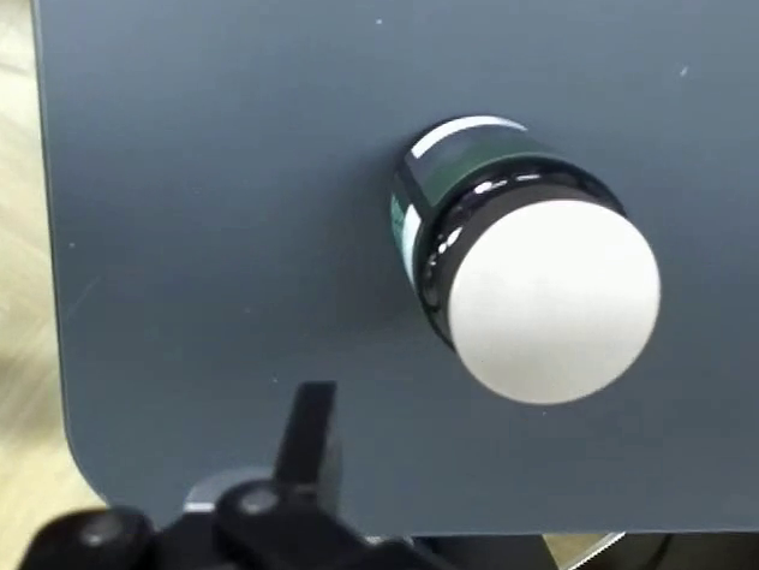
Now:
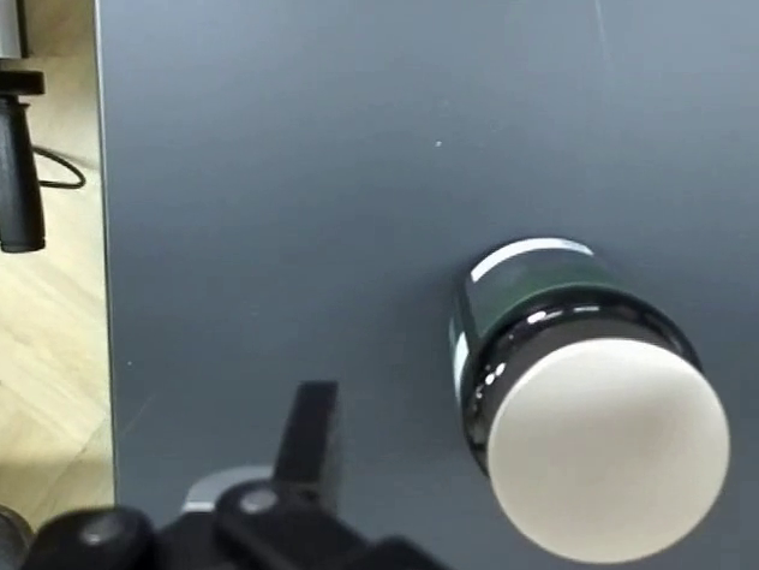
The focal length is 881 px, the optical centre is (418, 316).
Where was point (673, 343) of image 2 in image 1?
[607, 202]
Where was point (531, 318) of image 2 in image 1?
[478, 188]
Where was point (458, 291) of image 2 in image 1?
[399, 167]
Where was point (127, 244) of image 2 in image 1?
[64, 124]
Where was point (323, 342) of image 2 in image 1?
[266, 221]
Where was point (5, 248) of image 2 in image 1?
out of view
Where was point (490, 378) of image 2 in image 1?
[443, 246]
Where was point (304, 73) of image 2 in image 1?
out of view
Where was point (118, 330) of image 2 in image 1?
[58, 211]
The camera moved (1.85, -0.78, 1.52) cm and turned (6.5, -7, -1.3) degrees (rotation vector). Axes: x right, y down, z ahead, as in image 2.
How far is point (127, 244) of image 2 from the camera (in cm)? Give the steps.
Same point in image 1: (64, 124)
Lens distortion: small
Without the rotation = (64, 124) rotated by (-6.5, 7, 1.3) degrees = (192, 226)
Disparity in x = 192 − 127 = 65 px
Pixels from centre = 192 − 418 = -226 px
Depth = (focal length × move right − pixels from centre × move ahead) ÷ disparity = (881 × 1.85 − (-226) × 1.52) ÷ 65 = (1629.85 − (-343.52)) ÷ 65 = 1973.37 ÷ 65 = 30.4 cm
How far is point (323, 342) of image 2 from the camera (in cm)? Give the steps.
Same point in image 1: (266, 221)
Lens distortion: small
Without the rotation = (266, 221) rotated by (-6.5, 7, 1.3) degrees = (377, 320)
Disparity in x = 377 − 323 = 54 px
Pixels from centre = 377 − 418 = -41 px
Depth = (focal length × move right − pixels from centre × move ahead) ÷ disparity = (881 × 1.85 − (-41) × 1.52) ÷ 54 = (1629.85 − (-62.32)) ÷ 54 = 1692.17 ÷ 54 = 31.3 cm
